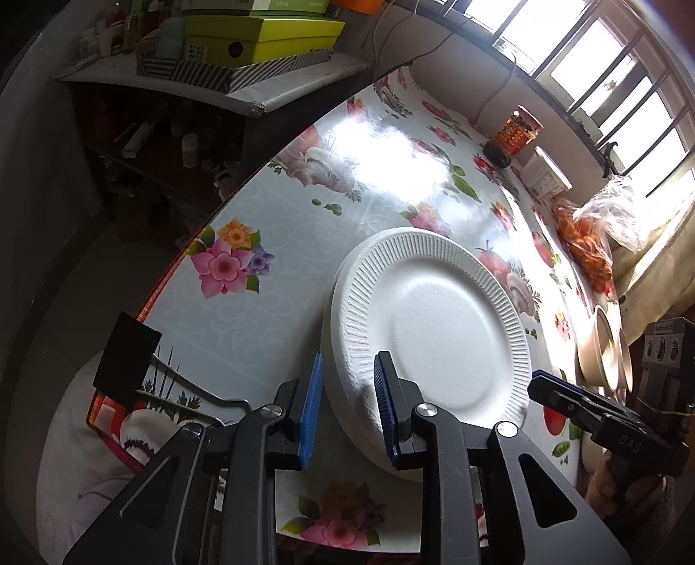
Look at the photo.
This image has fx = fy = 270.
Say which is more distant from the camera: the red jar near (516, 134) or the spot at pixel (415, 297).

The red jar near (516, 134)

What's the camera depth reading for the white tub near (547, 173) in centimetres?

39.5cm

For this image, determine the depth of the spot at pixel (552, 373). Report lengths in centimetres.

22.9cm

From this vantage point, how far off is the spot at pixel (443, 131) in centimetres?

39.5cm

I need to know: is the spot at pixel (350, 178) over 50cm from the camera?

No

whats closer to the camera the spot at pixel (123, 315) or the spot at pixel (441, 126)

The spot at pixel (123, 315)

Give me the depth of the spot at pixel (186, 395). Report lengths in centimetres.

11.7cm

